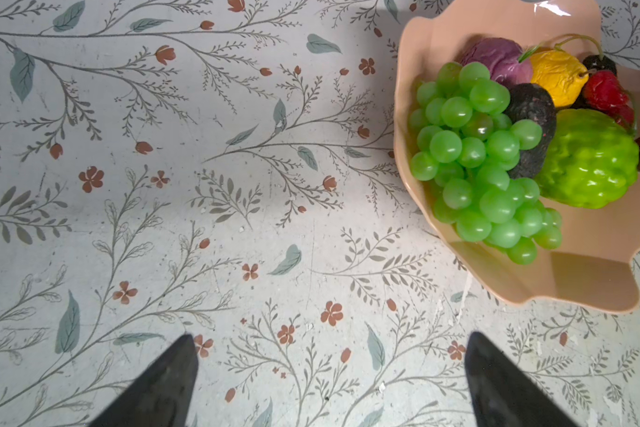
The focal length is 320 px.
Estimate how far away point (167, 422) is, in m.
0.080
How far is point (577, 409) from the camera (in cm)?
25.9
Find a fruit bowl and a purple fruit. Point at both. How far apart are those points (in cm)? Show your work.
Fruit bowl: pixel (582, 273), depth ~ 23.3 cm
Purple fruit: pixel (495, 51), depth ~ 24.5 cm
Gap across the image ~ 16.8 cm
Depth gap = 24.5 - 23.3 = 1.2 cm
Total distance = sqrt(gap across the image**2 + depth gap**2) = sqrt(16.8**2 + 1.2**2) = 16.8 cm
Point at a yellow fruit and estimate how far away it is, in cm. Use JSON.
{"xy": [560, 73], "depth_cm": 25.0}
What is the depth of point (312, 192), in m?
0.255
